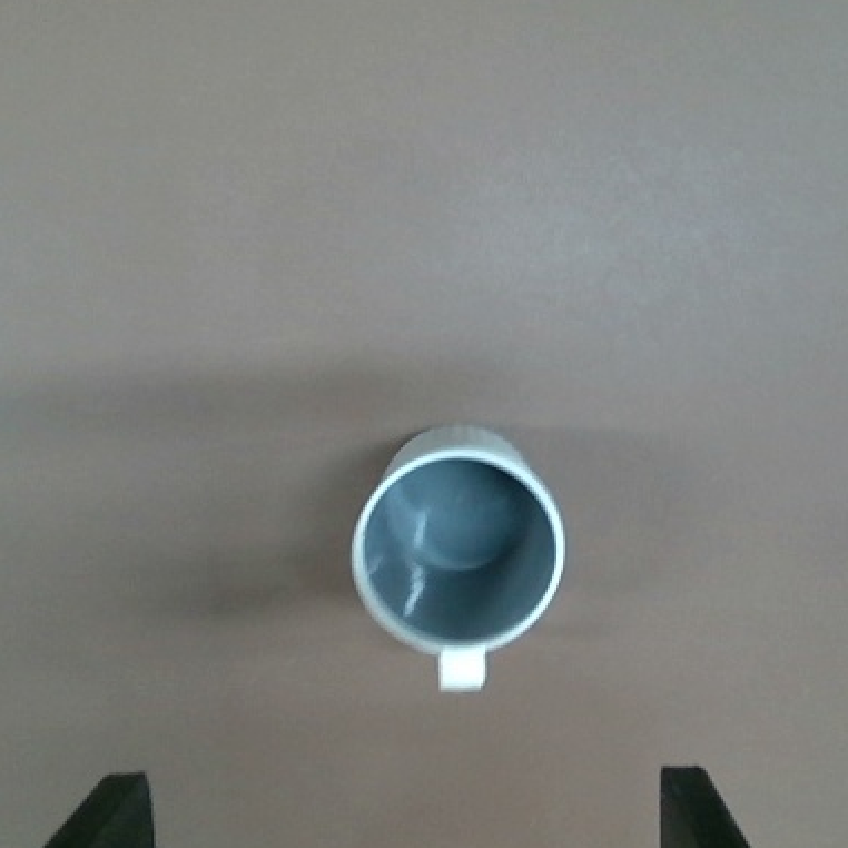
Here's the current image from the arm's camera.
Question: Compute the distance along the gripper's forward axis from the finger tips to the cup seen at <461, 546>.
1) 26.7 cm
2) 48.3 cm
Answer: 1

Question: How much left-right adjustment before the fingers are lined up with the cup seen at <461, 546>?
Answer: 1.2 cm to the right

